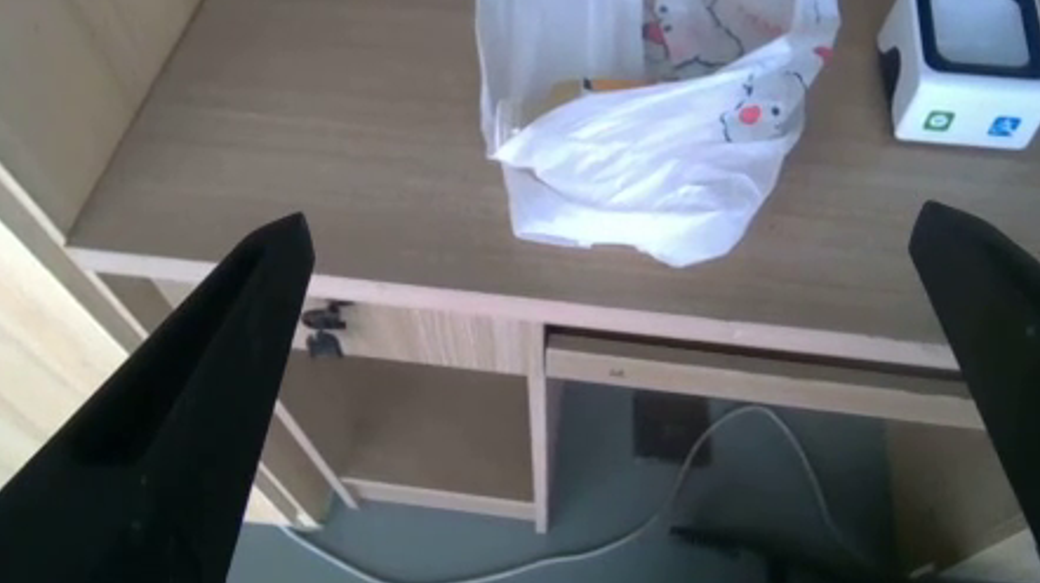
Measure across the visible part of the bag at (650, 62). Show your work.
Actual size ≈ 24.0 cm
Edge pixels: (479, 0), (804, 119)
Apparent size = √((804 - 479)² + (119 - 0)²) = 346 px
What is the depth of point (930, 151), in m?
0.550
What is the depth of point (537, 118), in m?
0.501
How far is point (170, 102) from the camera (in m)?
0.578
